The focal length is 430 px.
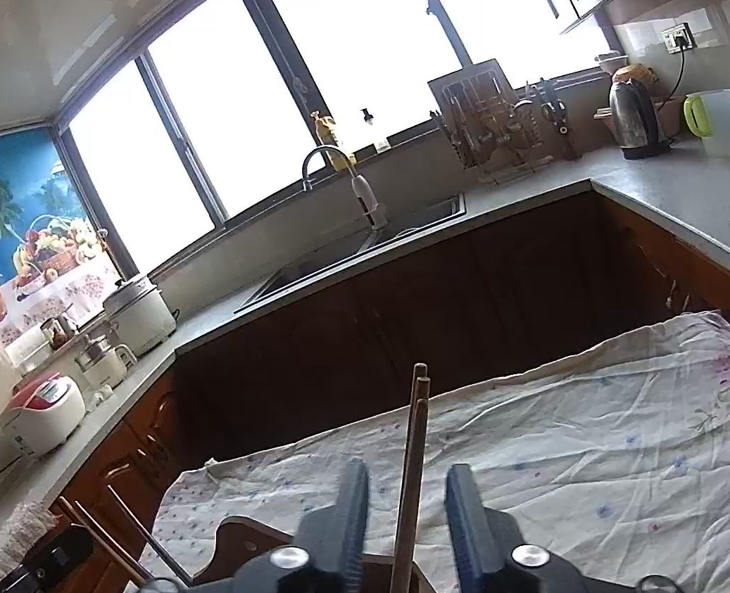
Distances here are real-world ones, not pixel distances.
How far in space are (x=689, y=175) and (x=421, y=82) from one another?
1.215 m

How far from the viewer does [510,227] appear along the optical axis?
1067 millimetres

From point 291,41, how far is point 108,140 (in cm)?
113.6

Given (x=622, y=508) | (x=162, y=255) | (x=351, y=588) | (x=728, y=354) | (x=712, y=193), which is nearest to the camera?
(x=351, y=588)

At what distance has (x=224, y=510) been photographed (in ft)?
1.620

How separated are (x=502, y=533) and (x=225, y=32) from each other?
2.208 m

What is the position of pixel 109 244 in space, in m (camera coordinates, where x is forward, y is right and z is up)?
(2.130, -1.433, 0.341)

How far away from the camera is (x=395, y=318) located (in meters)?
1.235

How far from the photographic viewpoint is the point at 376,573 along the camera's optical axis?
6.26 inches

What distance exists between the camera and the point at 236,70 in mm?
1770

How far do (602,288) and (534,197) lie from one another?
318mm

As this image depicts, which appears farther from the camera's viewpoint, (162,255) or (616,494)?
(162,255)

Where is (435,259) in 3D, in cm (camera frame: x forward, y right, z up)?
(114.3, 18.5, 10.1)

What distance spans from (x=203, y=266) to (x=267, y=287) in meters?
0.612

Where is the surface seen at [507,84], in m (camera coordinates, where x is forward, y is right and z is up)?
(1.319, 0.469, 0.751)

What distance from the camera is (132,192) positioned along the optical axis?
207.2 cm

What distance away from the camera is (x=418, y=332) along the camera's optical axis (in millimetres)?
1241

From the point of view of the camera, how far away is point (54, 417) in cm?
106.6

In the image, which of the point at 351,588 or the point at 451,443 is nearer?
the point at 351,588

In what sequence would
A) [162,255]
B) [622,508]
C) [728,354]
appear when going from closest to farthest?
1. [622,508]
2. [728,354]
3. [162,255]

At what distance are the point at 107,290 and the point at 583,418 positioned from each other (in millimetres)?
2300

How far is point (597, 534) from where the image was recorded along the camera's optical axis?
0.246 meters

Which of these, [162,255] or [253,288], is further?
[162,255]
